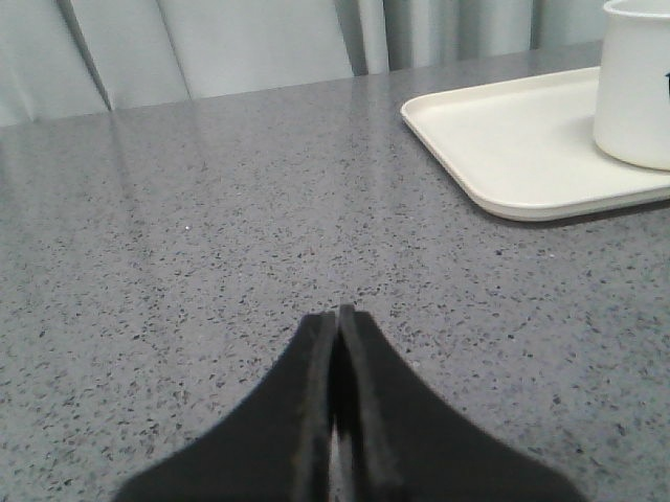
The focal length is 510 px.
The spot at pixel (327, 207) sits 0.317 metres from the camera.
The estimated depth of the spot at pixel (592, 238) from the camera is 0.258 metres.
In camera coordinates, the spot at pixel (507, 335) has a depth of 0.206 metres.
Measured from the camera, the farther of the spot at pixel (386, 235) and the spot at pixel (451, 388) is the spot at pixel (386, 235).
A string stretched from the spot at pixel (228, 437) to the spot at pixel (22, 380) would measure 0.192 metres.
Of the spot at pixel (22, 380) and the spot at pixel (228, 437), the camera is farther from the spot at pixel (22, 380).
